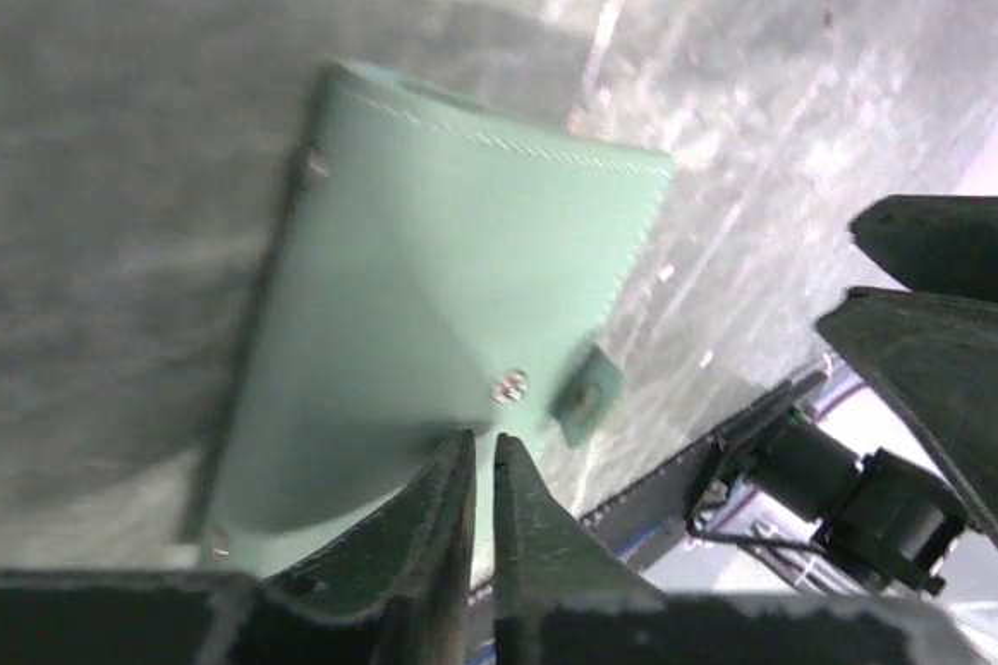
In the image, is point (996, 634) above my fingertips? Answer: no
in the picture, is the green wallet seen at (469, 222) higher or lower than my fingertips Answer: higher
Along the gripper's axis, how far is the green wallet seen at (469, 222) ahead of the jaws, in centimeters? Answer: ~1.3 cm
